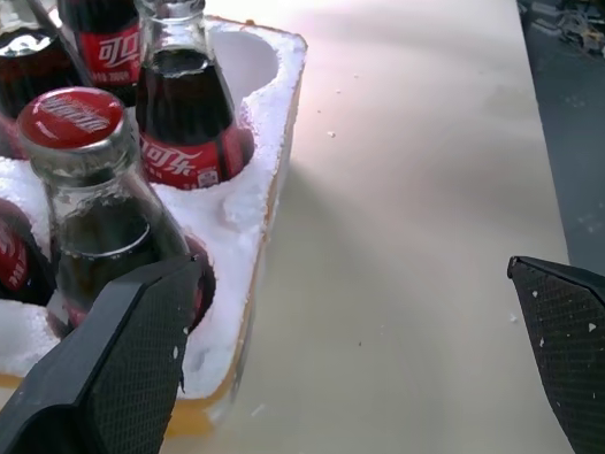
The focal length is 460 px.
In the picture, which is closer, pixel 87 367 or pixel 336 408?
pixel 87 367

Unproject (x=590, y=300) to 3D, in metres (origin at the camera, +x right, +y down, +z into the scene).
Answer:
(0.048, 0.012, 0.073)

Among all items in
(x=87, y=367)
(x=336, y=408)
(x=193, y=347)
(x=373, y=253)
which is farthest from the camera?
(x=373, y=253)

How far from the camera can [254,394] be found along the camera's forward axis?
0.804 ft

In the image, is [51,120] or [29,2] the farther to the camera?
[29,2]

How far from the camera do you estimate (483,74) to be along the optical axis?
470 millimetres

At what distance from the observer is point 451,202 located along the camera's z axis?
0.349 meters

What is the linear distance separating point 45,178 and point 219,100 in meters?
0.105

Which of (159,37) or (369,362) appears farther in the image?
(369,362)

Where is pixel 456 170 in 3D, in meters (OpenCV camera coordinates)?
(0.127, -0.046, 0.371)

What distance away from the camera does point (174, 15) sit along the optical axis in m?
0.176

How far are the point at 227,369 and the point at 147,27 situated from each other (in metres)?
0.135

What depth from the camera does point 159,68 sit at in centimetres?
19.1

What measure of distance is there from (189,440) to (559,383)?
196 mm

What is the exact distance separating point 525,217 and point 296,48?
21.5 cm

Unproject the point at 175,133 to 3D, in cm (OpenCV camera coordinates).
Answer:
(-5.6, -4.1, 20.4)

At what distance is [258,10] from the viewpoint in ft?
1.628

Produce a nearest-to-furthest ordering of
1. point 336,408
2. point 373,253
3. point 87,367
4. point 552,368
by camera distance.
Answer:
point 87,367
point 552,368
point 336,408
point 373,253

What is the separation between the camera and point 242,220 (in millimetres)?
204

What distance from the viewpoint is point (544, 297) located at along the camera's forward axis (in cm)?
8.8

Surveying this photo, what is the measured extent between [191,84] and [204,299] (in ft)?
0.300

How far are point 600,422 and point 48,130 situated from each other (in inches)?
5.10

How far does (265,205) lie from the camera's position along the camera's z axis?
0.687 feet
